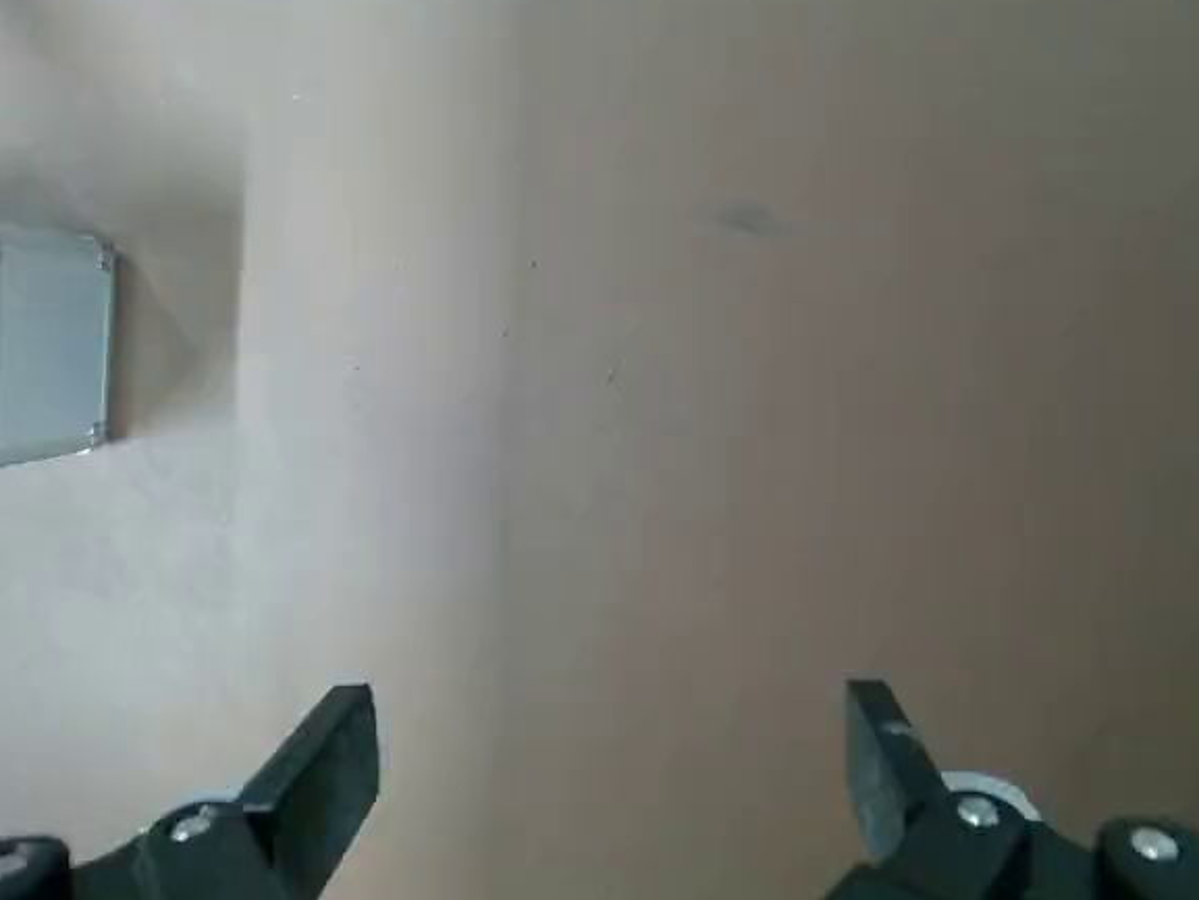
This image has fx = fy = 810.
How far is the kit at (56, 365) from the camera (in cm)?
56.0
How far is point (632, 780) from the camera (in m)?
0.633
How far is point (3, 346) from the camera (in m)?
0.504
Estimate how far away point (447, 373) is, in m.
0.606
